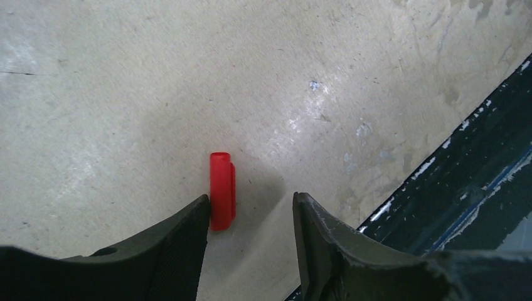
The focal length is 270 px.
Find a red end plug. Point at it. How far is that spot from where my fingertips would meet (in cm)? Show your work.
Where the fingertips would meet: at (255, 197), depth ≈ 14.8 cm
Red end plug: at (222, 167), depth ≈ 14.1 cm
Ahead = object depth − fingertip depth = 14.1 − 14.8 = -0.7 cm
Right of the fingertips ≈ -1.7 cm
Down from the fingertips ≈ -1.6 cm
Distance = √(ahead² + right² + down²) = √((-0.7)² + (-1.7)² + (-1.6)²) = 2.4 cm
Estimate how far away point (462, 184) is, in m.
0.20
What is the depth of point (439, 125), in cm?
19.2
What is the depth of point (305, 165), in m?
0.17
